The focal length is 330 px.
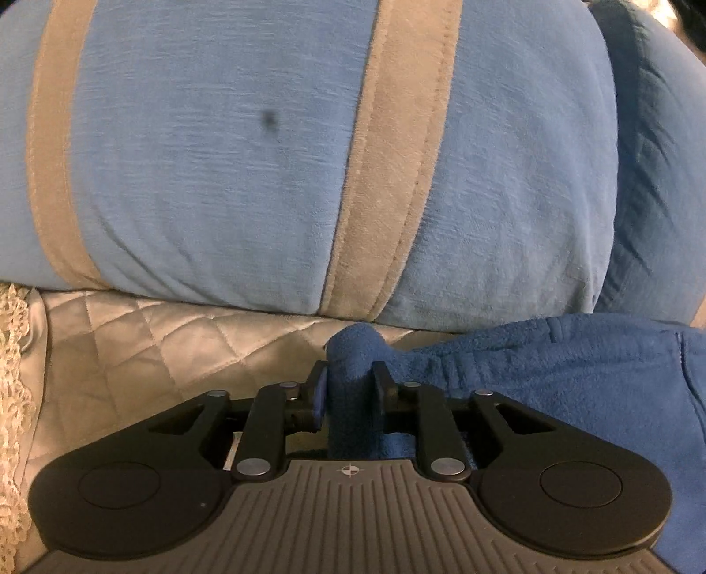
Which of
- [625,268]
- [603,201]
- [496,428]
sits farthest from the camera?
[625,268]

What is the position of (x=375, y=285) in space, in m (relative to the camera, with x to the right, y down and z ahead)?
(0.016, -0.005, 0.190)

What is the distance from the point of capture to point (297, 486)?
0.178ft

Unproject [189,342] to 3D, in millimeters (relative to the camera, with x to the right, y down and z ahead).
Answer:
(-104, 32, 194)

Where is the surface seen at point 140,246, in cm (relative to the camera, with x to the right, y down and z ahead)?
(-12.2, -2.8, 16.2)

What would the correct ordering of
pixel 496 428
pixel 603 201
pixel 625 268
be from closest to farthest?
pixel 496 428 < pixel 603 201 < pixel 625 268

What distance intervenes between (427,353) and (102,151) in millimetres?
208

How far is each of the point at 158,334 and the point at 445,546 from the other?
21.2 cm

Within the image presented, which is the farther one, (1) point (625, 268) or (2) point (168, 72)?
(1) point (625, 268)

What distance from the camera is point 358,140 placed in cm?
14.5

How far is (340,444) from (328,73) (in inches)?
6.50

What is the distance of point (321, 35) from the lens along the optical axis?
0.122 metres

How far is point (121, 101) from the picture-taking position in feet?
0.392

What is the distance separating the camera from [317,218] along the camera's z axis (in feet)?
0.533

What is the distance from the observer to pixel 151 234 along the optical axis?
6.23 inches

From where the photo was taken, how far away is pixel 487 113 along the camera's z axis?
0.142 m

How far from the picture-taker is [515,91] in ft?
0.455

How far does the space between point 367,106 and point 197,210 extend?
101 millimetres

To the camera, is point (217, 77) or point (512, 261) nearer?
point (217, 77)

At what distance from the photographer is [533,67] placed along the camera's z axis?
13.4 centimetres

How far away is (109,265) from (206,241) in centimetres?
7.9

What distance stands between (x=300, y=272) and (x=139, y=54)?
0.527ft

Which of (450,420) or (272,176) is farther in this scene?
(272,176)
